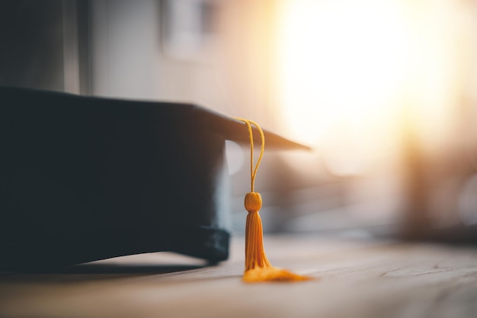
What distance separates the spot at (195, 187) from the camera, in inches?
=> 16.1 in
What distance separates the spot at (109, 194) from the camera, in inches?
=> 14.9 in
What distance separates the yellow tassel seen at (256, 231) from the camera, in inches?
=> 15.0 in
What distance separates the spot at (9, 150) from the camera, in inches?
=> 14.4 in
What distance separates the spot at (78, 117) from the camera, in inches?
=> 14.7 in
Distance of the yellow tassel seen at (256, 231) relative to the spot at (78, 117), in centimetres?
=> 14.4 cm
